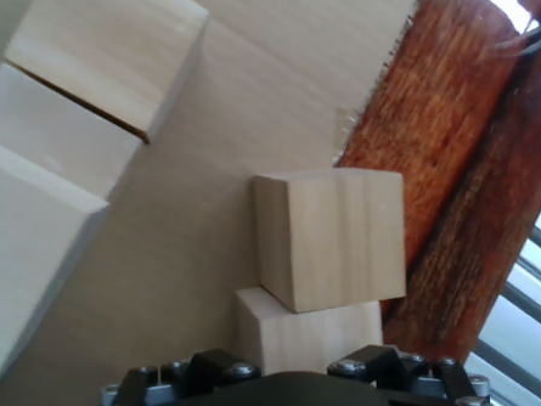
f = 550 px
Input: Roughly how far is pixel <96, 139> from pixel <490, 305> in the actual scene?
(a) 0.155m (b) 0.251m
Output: (b)
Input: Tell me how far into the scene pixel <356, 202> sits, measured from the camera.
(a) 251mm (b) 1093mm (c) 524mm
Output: (a)
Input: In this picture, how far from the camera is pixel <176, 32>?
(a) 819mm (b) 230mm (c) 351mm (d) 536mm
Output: (b)
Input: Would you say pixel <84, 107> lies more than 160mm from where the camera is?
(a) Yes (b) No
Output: (a)
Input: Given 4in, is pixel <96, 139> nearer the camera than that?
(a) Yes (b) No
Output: (b)
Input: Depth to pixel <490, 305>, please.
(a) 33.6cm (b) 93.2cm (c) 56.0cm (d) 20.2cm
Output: (a)
